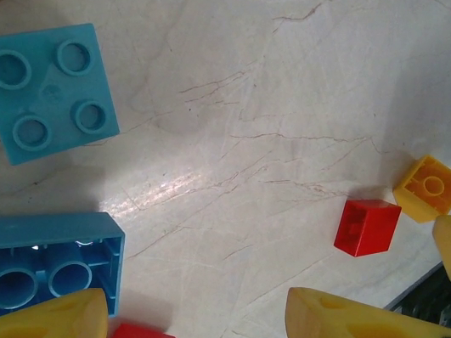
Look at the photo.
After trading the spots of the long blue brick at pixel x=11, y=273 and the one-stud yellow-orange brick at pixel x=431, y=186, which way would the one-stud yellow-orange brick at pixel x=431, y=186 have moved in the picture, right or left?
=> left
Which direction, right or left, do you sweep the long blue brick at pixel x=11, y=273 to get it farther from the gripper, as the camera sees it?
=> left
Could the gripper sweep through the whole left half of the photo and hit the square sky-blue brick at pixel x=41, y=90?
=> yes
Would a depth camera at this viewpoint give the one-stud yellow-orange brick at pixel x=431, y=186 a lesser depth reading than the long blue brick at pixel x=11, y=273?
=> no
If the gripper and the one-stud yellow-orange brick at pixel x=431, y=186 were listed in the camera's left-to-right order, would the one-stud yellow-orange brick at pixel x=431, y=186 come first?
=> no
Would shoving the square sky-blue brick at pixel x=41, y=90 leftward bring it closer to the middle of the picture?
=> no
